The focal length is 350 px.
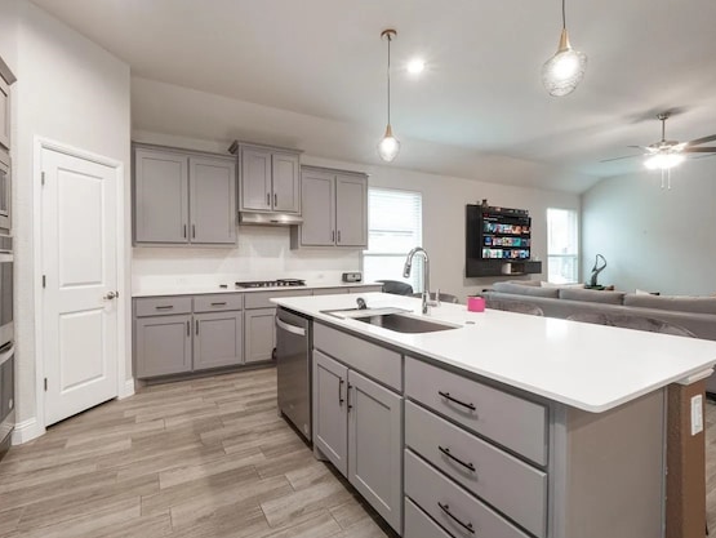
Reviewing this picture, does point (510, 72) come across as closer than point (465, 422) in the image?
No

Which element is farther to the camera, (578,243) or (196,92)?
(578,243)

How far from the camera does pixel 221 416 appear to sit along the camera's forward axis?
2707 millimetres

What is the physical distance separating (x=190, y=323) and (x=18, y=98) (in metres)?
2.14

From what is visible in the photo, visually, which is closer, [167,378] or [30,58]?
[30,58]

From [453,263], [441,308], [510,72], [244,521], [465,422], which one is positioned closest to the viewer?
[465,422]

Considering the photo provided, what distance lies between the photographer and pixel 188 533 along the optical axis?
156cm

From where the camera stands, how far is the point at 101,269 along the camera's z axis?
9.01 feet

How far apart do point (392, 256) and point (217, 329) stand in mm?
2977

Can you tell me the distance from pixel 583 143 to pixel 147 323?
6206 millimetres

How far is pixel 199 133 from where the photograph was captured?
391 centimetres

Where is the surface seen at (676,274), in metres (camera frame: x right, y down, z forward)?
(5.80, 0.10, 6.82)

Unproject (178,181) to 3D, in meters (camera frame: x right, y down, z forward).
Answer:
(-1.88, -0.91, 3.56)

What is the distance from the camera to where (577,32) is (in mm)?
2715

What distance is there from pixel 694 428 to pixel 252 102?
400 centimetres

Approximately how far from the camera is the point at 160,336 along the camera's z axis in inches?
129

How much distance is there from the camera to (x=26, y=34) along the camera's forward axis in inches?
86.7

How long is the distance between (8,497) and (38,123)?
89.8 inches

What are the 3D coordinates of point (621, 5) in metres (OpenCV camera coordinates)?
(1.73, -1.74, 2.44)

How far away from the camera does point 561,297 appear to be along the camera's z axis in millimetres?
4309

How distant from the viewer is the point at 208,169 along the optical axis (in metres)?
3.74

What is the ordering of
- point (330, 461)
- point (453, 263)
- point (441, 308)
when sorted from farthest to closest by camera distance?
point (453, 263), point (441, 308), point (330, 461)

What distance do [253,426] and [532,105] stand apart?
13.9ft
